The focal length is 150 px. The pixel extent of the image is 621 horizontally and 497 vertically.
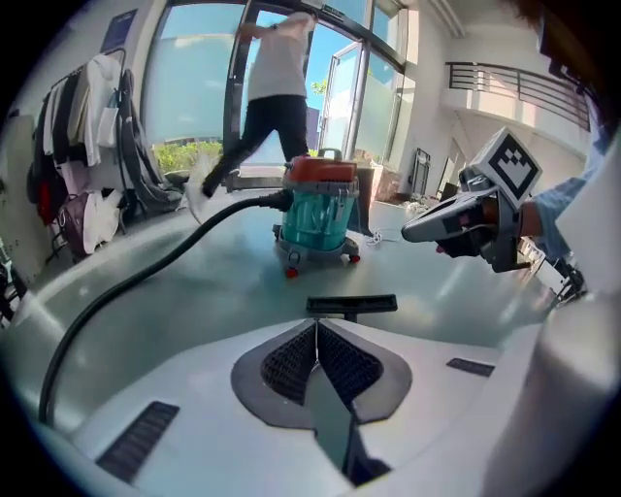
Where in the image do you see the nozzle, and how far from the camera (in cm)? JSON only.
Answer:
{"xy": [350, 305], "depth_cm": 40.5}

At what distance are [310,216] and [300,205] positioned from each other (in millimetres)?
53

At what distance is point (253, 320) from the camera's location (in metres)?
0.40

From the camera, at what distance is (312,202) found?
0.48 m

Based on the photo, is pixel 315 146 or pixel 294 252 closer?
pixel 294 252

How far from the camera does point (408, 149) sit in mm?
2032

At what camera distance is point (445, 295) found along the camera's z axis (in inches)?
21.71

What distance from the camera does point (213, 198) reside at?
3.936 feet

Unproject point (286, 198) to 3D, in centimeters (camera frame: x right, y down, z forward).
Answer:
(-9.8, -17.9, 50.6)

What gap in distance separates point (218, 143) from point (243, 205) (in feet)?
4.80

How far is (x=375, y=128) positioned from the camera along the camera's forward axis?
189.1 cm

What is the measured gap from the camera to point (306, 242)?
0.56 m

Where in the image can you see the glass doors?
[333,101]

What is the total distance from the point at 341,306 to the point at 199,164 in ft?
4.73

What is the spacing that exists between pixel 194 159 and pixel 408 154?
319.2 cm

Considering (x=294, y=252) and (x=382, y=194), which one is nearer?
(x=294, y=252)

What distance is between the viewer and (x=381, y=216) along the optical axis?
1.41 meters

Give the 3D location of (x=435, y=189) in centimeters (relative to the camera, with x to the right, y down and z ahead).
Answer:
(319.2, -155.3, 308.3)

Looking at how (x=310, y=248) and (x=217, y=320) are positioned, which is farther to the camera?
(x=310, y=248)
